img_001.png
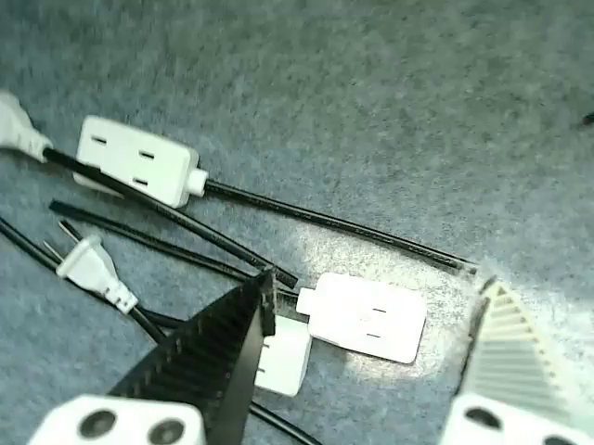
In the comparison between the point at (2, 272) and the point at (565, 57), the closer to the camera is the point at (565, 57).
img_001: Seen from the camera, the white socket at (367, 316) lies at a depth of 19.8 cm.
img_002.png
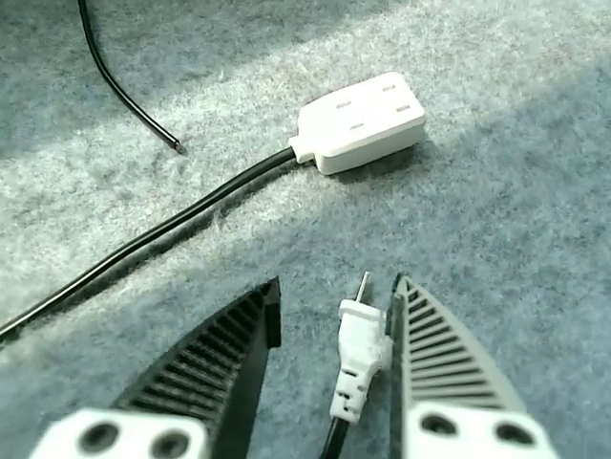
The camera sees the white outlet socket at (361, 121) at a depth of 18.0 cm.
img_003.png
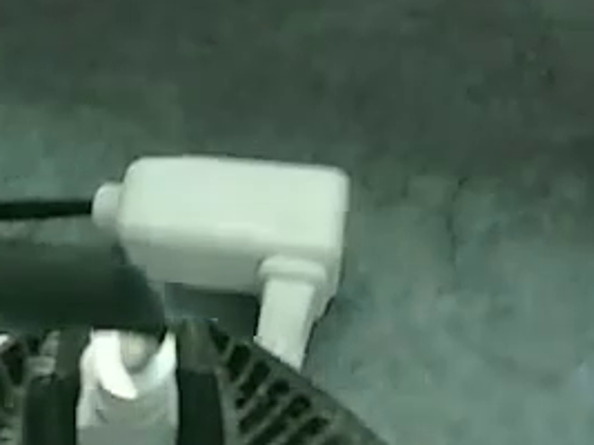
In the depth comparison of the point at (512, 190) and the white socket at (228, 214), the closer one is the white socket at (228, 214).
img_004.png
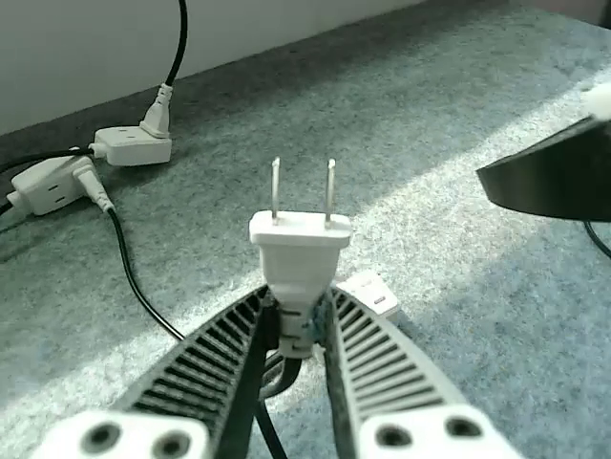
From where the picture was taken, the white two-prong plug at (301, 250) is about 10.9 cm away.
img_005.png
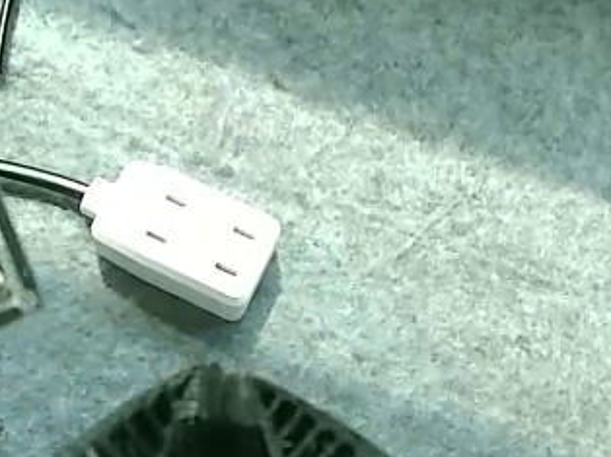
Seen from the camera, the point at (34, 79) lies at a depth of 26.5 cm.
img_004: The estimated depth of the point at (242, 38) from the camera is 46.9 cm.
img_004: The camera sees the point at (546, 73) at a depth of 44.1 cm.
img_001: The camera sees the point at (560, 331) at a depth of 20.3 cm.
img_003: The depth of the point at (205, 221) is 22.0 cm.
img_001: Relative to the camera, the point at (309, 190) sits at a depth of 20.3 cm.
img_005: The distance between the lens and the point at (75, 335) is 24.3 cm.
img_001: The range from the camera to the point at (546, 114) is 19.0 cm.
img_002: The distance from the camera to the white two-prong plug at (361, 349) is 14.5 cm.
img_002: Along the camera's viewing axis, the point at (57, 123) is 19.4 cm out.
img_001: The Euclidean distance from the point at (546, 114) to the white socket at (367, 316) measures 12.3 cm.
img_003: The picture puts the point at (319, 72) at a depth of 27.2 cm.
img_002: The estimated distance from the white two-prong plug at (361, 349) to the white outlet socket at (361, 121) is 9.2 cm.
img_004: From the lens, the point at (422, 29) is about 53.6 cm away.
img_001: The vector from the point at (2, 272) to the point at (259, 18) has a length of 18.9 cm.
